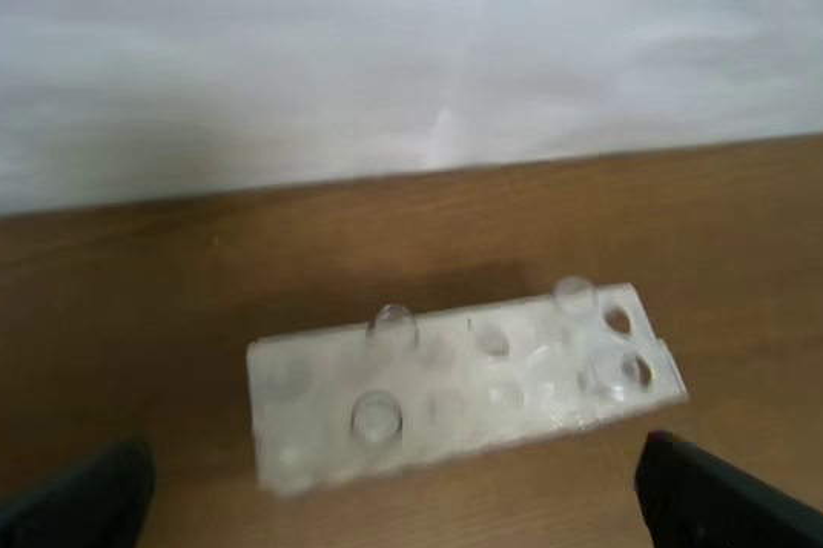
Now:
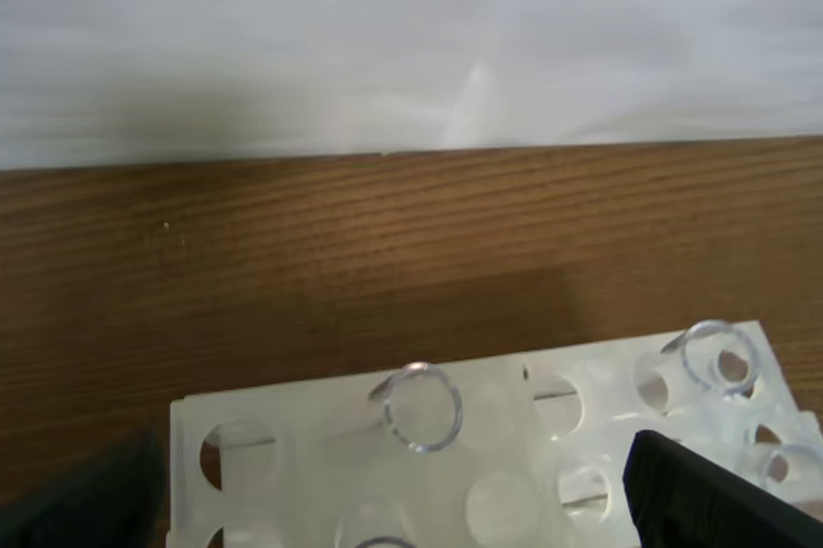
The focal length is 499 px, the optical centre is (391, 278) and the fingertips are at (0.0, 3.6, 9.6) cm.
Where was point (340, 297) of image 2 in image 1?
[348, 287]
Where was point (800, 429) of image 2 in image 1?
[658, 356]
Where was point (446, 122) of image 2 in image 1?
[424, 150]
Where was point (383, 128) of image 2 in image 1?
[375, 157]
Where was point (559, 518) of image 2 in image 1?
[490, 412]
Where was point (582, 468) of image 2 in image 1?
[508, 384]
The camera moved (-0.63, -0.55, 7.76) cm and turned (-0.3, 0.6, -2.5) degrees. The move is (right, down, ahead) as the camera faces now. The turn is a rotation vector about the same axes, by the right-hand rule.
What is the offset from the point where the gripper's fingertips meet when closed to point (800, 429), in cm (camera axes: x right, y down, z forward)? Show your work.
Same point in image 1: (658, 356)
Lens distortion: small
Without the rotation = (658, 356) rotated by (0.3, -0.6, 2.5) degrees = (648, 364)
Disparity in x = 648 - 800 = -152 px
Pixels from centre = 648 - 391 = 257 px
Depth = (focal length · move right - pixels from centre · move ahead) / disparity = (499 · (-0.63) - 257 · 7.76) / (-152) = (-314.37 - 1994.32) / (-152) = -2308.69 / (-152) = 15.2 cm
Right of the camera = (x - centre x) · depth / focal length = (800 - 391) · 15.2 / 499 = 12.5 cm
Down from the camera = (y - centre y) · depth / focal length = (429 - 278) · 15.2 / 499 = 4.6 cm
From the fingertips = (right, down, depth) - fingertips = (12.5, 4.6, 15.2) - (0.0, 3.6, 9.6) = (12.5, 1.0, 5.6) cm
Would closing now pinch that exact spot? no
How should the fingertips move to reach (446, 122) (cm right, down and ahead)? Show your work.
Same point in image 1: (424, 150)
Lens distortion: small
Without the rotation = (424, 150) rotated by (0.3, -0.6, 2.5) degrees = (424, 149)
Disparity in y = 149 - 122 = 27 px
Pixels from centre = 149 - 278 = -129 px
Depth = (focal length · move down - pixels from centre · move ahead) / disparity = (499 · (-0.55) - (-129) · 7.76) / 27 = (-274.45 - (-1001.04)) / 27 = 726.59 / 27 = 26.9 cm
Right of the camera = (x - centre x) · depth / focal length = (446 - 391) · 26.9 / 499 = 3.0 cm
Down from the camera = (y - centre y) · depth / focal length = (122 - 278) · 26.9 / 499 = -8.4 cm
From the fingertips = (right, down, depth) - fingertips = (3.0, -8.4, 26.9) - (0.0, 3.6, 9.6) = (3.0, -12.0, 17.3) cm
Would closing now pinch that exact spot? no
